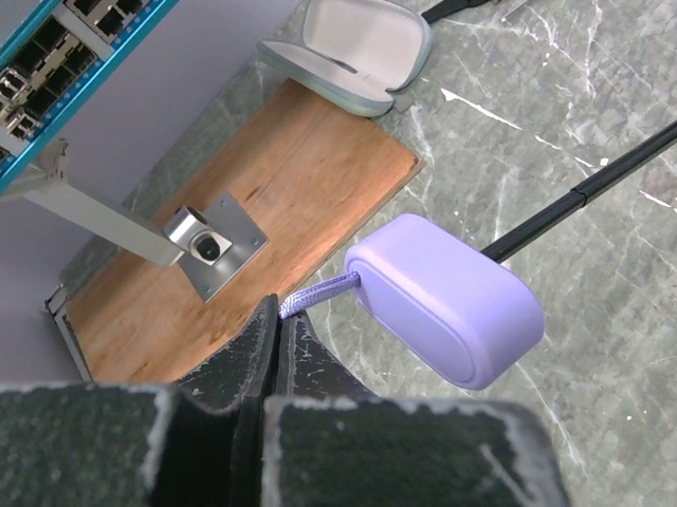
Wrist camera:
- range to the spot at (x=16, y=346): 532mm
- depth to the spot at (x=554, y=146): 428mm
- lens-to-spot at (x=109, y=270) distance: 572mm
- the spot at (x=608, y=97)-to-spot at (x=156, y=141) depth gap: 189mm
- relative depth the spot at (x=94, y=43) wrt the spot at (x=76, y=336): -339mm
